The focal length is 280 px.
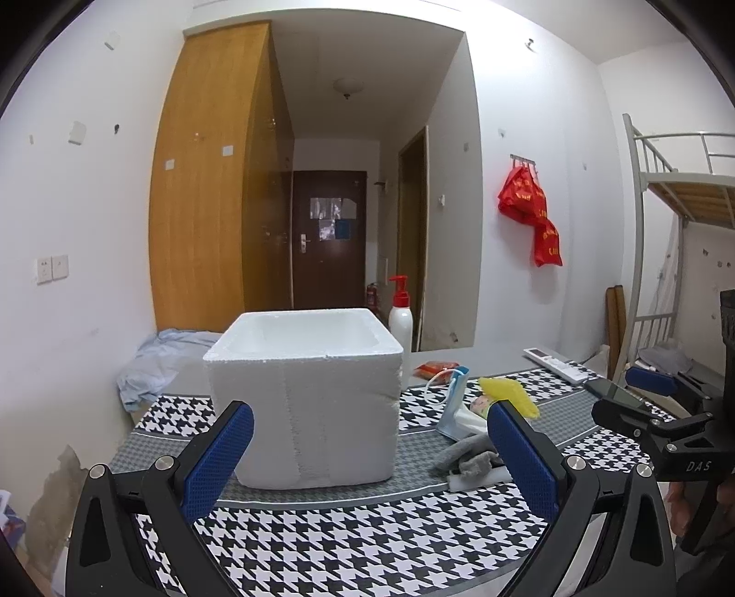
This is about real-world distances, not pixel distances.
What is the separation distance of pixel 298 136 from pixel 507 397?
13.446 feet

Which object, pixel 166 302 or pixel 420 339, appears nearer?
pixel 166 302

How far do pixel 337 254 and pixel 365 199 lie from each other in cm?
87.6

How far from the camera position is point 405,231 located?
282.5 centimetres

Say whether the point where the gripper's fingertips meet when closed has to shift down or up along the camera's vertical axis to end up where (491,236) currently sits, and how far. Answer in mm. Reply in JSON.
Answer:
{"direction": "up", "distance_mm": 491}

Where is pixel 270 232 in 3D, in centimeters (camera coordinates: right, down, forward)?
(-80.2, -70.3, 211.7)

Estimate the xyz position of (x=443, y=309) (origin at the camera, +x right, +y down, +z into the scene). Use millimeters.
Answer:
(518, -72, 1961)

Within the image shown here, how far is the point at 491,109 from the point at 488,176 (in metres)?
0.458

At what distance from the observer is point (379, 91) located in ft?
6.710

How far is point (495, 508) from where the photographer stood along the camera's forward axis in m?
0.228

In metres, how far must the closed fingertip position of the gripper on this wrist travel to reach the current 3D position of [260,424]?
0.153

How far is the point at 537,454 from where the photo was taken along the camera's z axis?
7.1 cm

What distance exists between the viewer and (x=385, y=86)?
6.351ft

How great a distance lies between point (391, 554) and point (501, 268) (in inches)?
61.01

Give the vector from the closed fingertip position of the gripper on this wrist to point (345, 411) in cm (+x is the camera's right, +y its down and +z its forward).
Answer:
(-2.2, 4.8, 11.4)

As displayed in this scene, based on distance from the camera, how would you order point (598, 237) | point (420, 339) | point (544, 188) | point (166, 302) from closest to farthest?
point (166, 302), point (544, 188), point (598, 237), point (420, 339)

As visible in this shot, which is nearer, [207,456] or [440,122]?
[207,456]

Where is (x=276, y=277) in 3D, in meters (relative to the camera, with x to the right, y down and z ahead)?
(-0.860, -0.385, 2.484)

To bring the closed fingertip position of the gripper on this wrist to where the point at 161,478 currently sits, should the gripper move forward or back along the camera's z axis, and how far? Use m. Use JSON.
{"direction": "back", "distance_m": 0.075}

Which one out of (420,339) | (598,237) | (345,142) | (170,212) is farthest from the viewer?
(345,142)

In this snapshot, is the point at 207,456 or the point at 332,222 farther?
the point at 332,222

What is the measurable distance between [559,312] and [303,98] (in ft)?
9.832

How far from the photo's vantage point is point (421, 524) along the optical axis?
22.0 centimetres

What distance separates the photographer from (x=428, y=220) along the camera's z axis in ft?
6.918

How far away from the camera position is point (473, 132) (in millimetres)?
1310

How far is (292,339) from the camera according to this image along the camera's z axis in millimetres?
376

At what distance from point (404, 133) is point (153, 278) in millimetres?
2633
